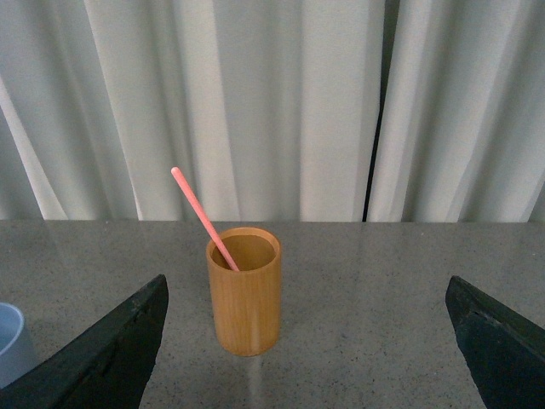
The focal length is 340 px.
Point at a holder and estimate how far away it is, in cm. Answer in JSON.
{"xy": [245, 298], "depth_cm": 34.0}
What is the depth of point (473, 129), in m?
0.54
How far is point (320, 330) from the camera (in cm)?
42.2
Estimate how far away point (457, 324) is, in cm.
9.4
